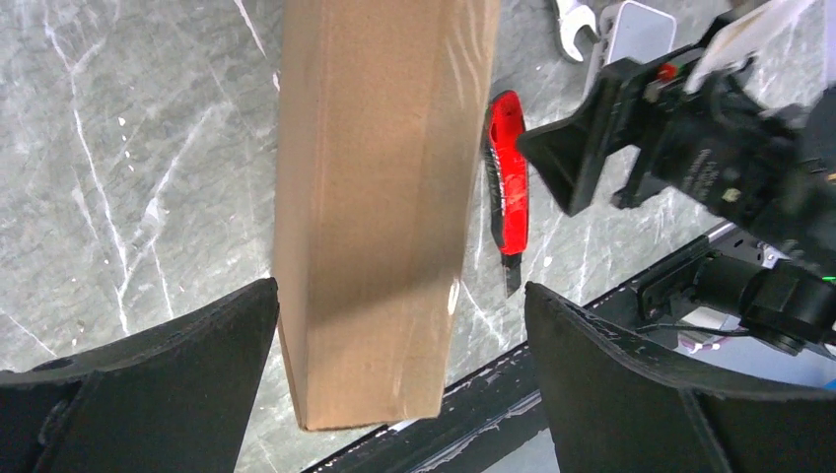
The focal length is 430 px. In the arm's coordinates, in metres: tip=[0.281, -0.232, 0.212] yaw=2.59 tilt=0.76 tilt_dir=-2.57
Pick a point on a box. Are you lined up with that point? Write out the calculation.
Box: pixel (387, 59)
Spot straight below the gripper: (386, 277)
Error right in the picture: about -0.001 m
Error up in the picture: about 0.078 m
Picture right, in the arm's axes = (cos(yaw), sin(yaw)) = (cos(2.59), sin(2.59)) = (-0.852, 0.524)
Picture up, in the arm's axes = (-sin(yaw), cos(yaw)) = (-0.524, -0.852)
Move = error right * picture right + error up * picture up = -0.001 * (-0.852, 0.524) + 0.078 * (-0.524, -0.852) = (-0.040, -0.067) m
Goal = tip + move = (0.281, -0.232) + (-0.040, -0.067) = (0.241, -0.299) m
Length of the move = sqrt((-0.040)^2 + (-0.067)^2) = 0.078 m
Lined up (within 0.02 m)? 0.078 >= 0.02, so no
